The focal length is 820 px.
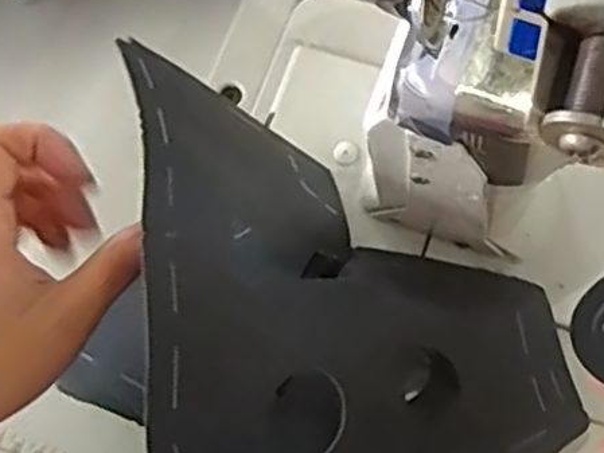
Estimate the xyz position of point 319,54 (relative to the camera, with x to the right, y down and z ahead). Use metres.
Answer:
(0.010, -0.092, 0.438)

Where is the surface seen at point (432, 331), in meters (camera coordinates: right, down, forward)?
(0.058, 0.047, 0.361)

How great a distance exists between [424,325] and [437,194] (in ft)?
0.238

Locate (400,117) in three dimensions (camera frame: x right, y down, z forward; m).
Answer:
(0.031, -0.035, 0.257)

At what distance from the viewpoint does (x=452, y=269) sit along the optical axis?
14.46 inches

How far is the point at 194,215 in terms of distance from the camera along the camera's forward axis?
318 mm

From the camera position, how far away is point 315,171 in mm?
401

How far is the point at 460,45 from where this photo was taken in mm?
244

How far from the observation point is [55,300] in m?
0.313

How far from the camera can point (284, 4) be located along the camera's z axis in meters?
0.457

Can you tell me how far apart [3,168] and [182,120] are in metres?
0.068

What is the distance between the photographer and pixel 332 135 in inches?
16.89

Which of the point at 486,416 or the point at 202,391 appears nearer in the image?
the point at 202,391

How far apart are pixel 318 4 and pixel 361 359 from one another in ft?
0.680

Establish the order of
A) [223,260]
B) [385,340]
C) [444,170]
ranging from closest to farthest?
[444,170] → [223,260] → [385,340]

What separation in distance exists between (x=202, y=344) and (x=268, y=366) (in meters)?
0.028

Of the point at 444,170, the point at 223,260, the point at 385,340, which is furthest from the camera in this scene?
the point at 385,340

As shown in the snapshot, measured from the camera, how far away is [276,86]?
1.440 feet

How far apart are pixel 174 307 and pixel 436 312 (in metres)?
0.121

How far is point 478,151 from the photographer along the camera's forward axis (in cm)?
26.3

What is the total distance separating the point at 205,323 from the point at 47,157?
0.085m

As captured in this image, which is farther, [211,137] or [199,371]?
[211,137]

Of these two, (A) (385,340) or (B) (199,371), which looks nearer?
(B) (199,371)
